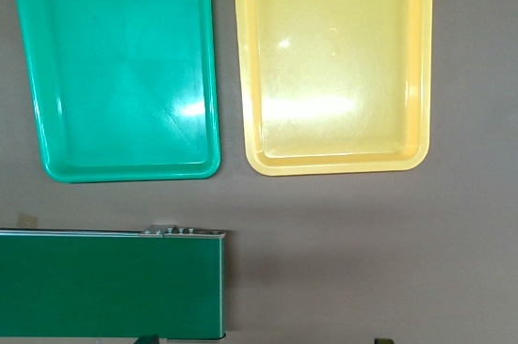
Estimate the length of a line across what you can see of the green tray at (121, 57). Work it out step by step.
Actual size ≈ 24.9 cm
Edges: (30, 86), (213, 79)
Size in pixels = √((213 − 30)² + (86 − 79)²) = 183 px
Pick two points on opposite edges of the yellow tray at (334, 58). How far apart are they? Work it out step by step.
Actual size ≈ 26.5 cm
Edges: (241, 81), (429, 81)
Size in pixels = 429 − 241 = 188 px
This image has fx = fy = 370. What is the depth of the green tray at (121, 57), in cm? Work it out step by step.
Distance from the camera = focal length × actual size / size in pixels = 370 × 24.9 / 183 = 50.3 cm
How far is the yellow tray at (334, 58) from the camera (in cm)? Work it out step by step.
Distance from the camera = focal length × actual size / size in pixels = 370 × 26.5 / 188 = 52.2 cm
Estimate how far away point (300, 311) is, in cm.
59.0
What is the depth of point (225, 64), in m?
0.518
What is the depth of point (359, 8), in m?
0.511
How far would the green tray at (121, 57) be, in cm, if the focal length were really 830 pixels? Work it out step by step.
Distance from the camera = focal length × actual size / size in pixels = 830 × 24.9 / 183 = 112.9 cm
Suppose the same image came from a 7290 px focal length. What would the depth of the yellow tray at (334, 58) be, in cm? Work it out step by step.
Distance from the camera = focal length × actual size / size in pixels = 7290 × 26.5 / 188 = 1027.6 cm
